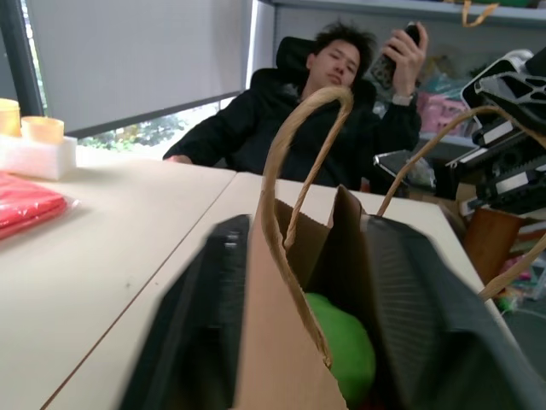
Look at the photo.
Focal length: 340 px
### Please tell me the depth of point x=18, y=67 as seen from the camera. Report lengths in cm.
77.5cm.

### What's the front-to-back distance from point x=53, y=20 to point x=333, y=37, relative to the camera, in cm?
30.4cm.

### how far away is point x=229, y=127 from the camera in this shot
Report lengths in cm.
106.1cm.

### At what distance from the camera does point x=231, y=244 appear, in cm?
7.7cm.

### Is point x=123, y=297 at a shallower depth than point x=218, y=157? True or false?
True.

### How far is point x=123, y=297 away from point x=333, y=37, in cm?
107.6cm.

### Compute the norm of the vector from point x=229, y=127 to point x=18, y=67. Report lengths in cm.
54.2cm.

### Calculate the distance from point x=53, y=20 to point x=231, y=244. Report lengths in cm.
101.6cm.

